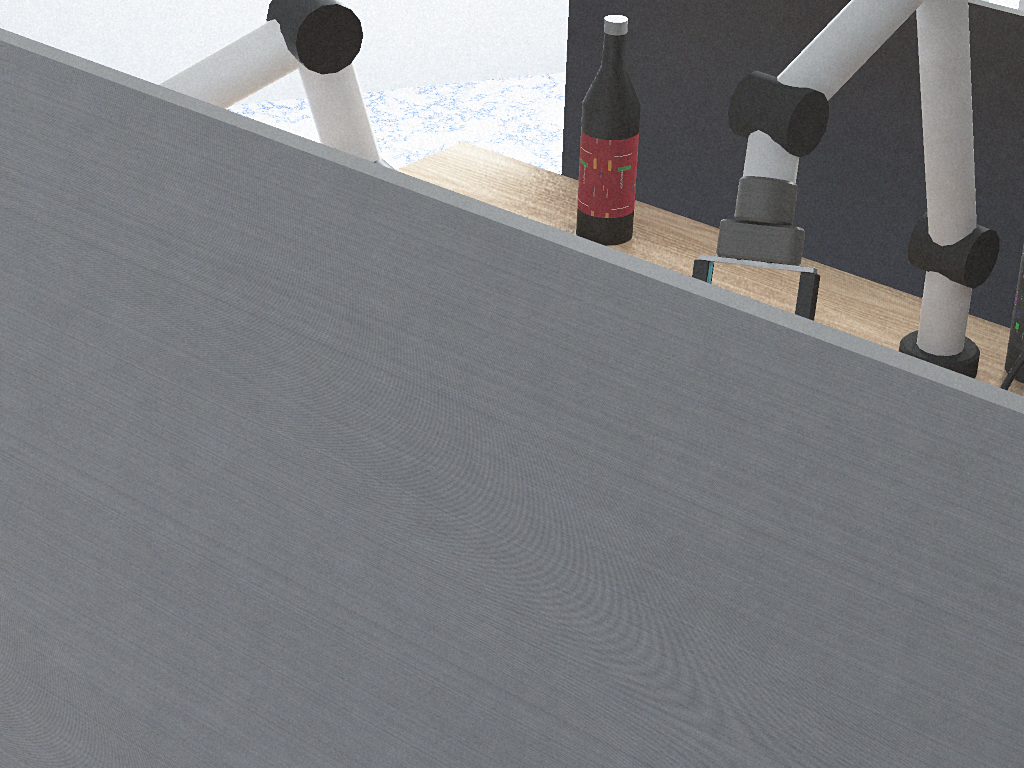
Q1. Distance of the bottle @ (609, 145) from the lens?
A1. 2.82 m

Q2. How far does the surface at (490, 351) sit from the bottle @ (609, 145)?
A2. 1.27 m

Q3. How much distance separates the camera from the surface at (627, 235)?
A3. 2.90 m

